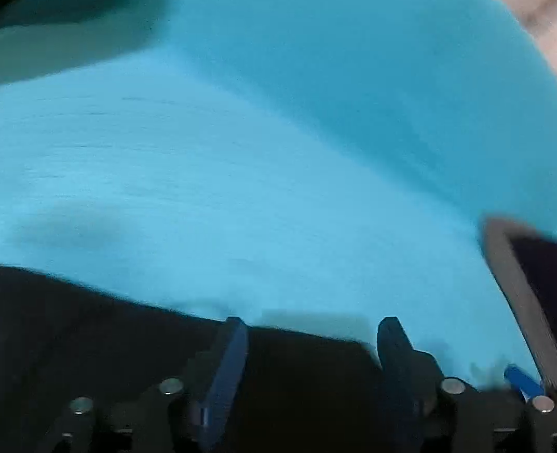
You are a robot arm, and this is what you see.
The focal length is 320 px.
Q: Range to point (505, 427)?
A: Maybe 0.05 m.
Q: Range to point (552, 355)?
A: Maybe 0.44 m.
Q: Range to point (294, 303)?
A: Maybe 0.27 m.
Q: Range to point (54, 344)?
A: Maybe 0.14 m.
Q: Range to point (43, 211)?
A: Maybe 0.19 m.
